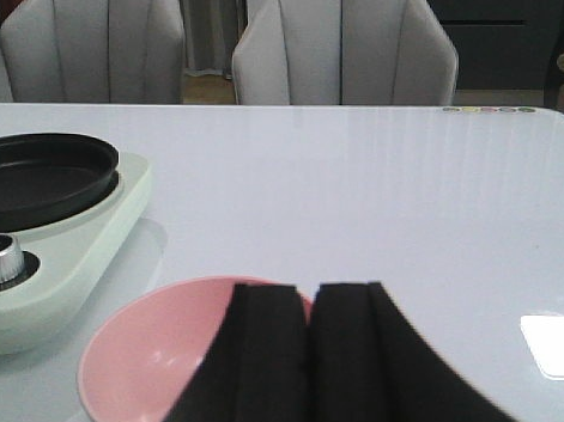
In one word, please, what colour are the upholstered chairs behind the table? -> Grey
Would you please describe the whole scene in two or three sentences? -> A white table holds a pink bowl near the camera, with dark gripper fingers overlapping its right side. On the left is a pale green appliance with a black pan-like top and a silver knob, and a small white square lies on the right. Grey upholstered chairs stand behind the table.
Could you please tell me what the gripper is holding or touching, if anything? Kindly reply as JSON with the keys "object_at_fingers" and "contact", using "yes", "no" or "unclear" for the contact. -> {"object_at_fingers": "pink bowl", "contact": "unclear"}
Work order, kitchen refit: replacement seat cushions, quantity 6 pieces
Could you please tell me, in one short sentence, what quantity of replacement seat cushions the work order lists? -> The work order lists 6 pieces.
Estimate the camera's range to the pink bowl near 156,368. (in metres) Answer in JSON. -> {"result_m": 0.36}
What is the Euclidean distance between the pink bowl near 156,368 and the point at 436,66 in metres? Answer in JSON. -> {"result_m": 1.03}
